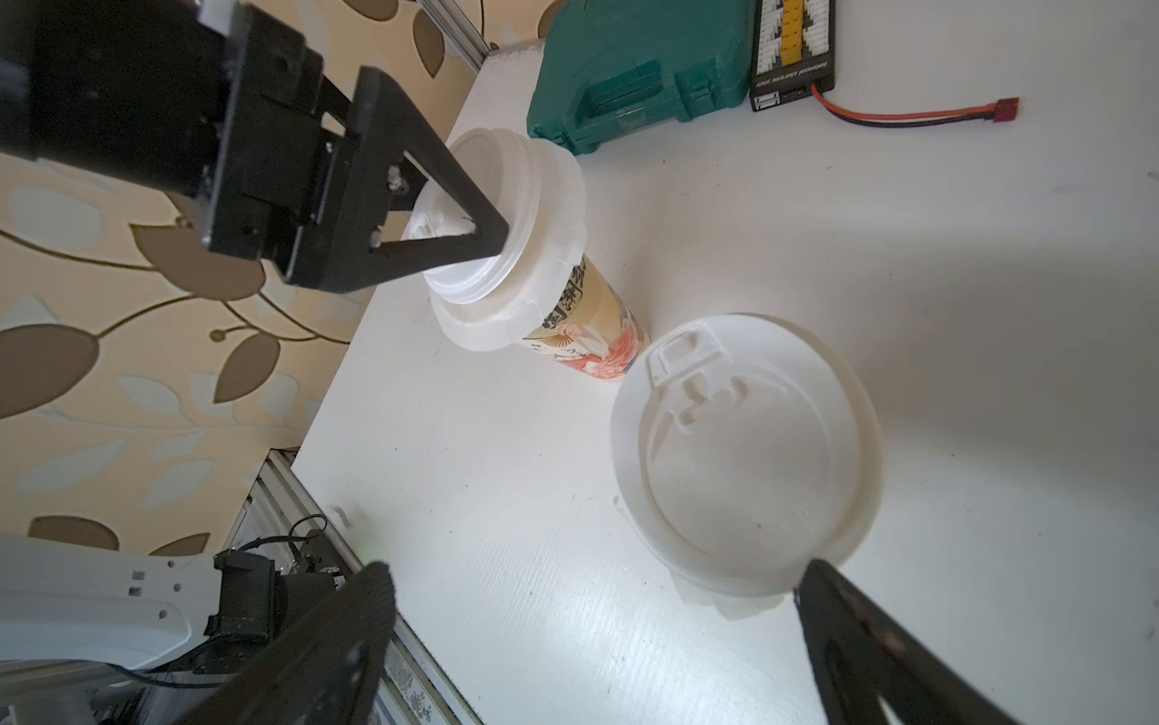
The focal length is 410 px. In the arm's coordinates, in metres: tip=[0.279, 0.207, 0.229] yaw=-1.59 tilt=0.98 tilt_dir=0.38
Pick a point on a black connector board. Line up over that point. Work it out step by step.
Black connector board: at (794, 51)
Spot straight below the gripper: (663, 576)
Offset right in the picture ~ 0.091 m
Offset up in the picture ~ 0.381 m
Picture right, in the arm's axes = (cos(yaw), sin(yaw)) = (cos(-1.59), sin(-1.59)) = (-0.019, -1.000)
Picture up, in the arm's axes = (-sin(yaw), cos(yaw)) = (1.000, -0.019)
Move = offset right * picture right + offset up * picture up = 0.091 * (-0.019, -1.000) + 0.381 * (1.000, -0.019) = (0.379, -0.098) m
New position = tip + move = (0.279, 0.207) + (0.379, -0.098) = (0.658, 0.109) m
Distance to move = sqrt(0.379**2 + (-0.098)**2) = 0.391 m
Lined up already (within 0.02 m)? 0.391 >= 0.02, so no
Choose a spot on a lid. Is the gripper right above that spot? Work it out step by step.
Lid: at (746, 441)
Spot straight below the gripper: (663, 576)
Offset right in the picture ~ 0.030 m
Offset up in the picture ~ 0.039 m
Picture right, in the arm's axes = (cos(yaw), sin(yaw)) = (cos(-1.59), sin(-1.59)) = (-0.019, -1.000)
Picture up, in the arm's axes = (-sin(yaw), cos(yaw)) = (1.000, -0.019)
Move = offset right * picture right + offset up * picture up = 0.030 * (-0.019, -1.000) + 0.039 * (1.000, -0.019) = (0.038, -0.031) m
New position = tip + move = (0.279, 0.207) + (0.038, -0.031) = (0.317, 0.176) m
Distance to move = sqrt(0.038**2 + (-0.031)**2) = 0.049 m
Lined up (within 0.02 m)? 0.049 >= 0.02, so no
